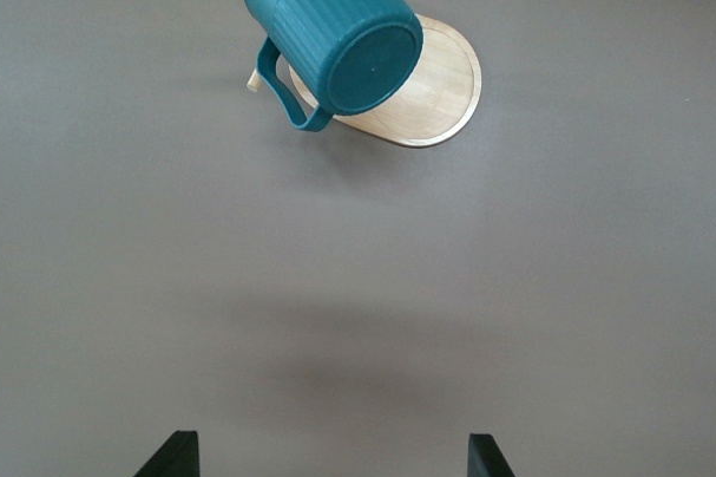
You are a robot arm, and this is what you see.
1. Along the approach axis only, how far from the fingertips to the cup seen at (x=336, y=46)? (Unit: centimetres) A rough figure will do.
11 centimetres.
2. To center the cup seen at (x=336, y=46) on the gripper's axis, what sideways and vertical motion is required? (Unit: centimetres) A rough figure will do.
Left 1 centimetre, up 18 centimetres.
